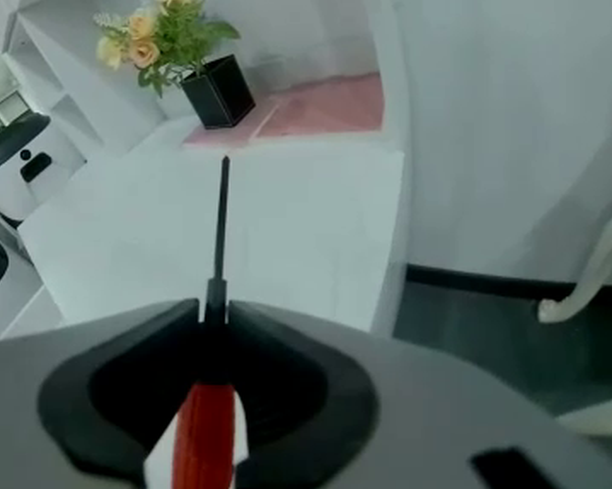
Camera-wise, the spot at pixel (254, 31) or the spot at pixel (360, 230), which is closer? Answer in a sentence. In the depth comparison of the spot at pixel (254, 31) and the spot at pixel (360, 230), the closer one is the spot at pixel (360, 230).
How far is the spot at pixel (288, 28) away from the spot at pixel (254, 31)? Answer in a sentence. Taking depth into account, the spot at pixel (288, 28) and the spot at pixel (254, 31) are 80 mm apart.
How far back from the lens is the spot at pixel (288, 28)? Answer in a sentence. The spot at pixel (288, 28) has a depth from the camera of 405 mm.
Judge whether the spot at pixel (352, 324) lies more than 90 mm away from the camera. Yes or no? yes
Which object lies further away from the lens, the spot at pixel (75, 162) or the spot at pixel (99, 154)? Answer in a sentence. Given the spot at pixel (75, 162) and the spot at pixel (99, 154), the farther one from the lens is the spot at pixel (75, 162).
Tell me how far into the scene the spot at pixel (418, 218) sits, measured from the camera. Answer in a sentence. The distance from the camera to the spot at pixel (418, 218) is 760 mm.
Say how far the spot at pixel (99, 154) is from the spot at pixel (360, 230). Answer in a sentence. The spot at pixel (99, 154) and the spot at pixel (360, 230) sit about 960 mm from each other.
